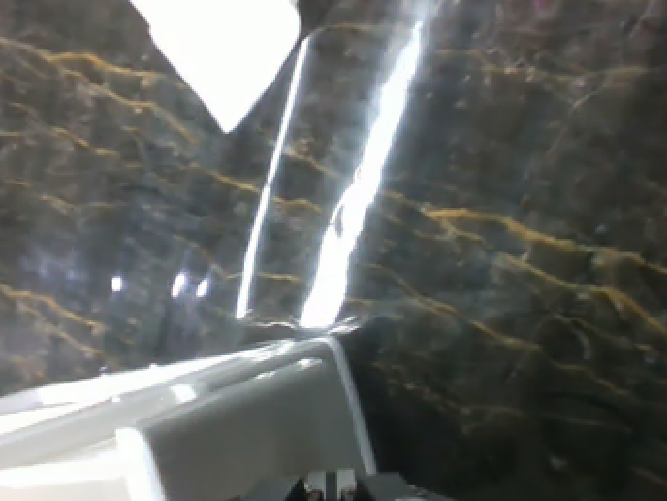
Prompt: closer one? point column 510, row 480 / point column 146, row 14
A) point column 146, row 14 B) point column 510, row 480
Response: B) point column 510, row 480

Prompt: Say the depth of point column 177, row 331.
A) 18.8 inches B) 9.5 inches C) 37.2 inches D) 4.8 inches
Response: A) 18.8 inches

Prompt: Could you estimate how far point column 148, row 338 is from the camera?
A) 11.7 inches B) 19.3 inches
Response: B) 19.3 inches

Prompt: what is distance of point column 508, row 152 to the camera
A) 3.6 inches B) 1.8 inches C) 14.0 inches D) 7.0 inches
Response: C) 14.0 inches

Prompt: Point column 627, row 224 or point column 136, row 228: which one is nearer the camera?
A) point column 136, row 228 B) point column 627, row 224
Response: B) point column 627, row 224

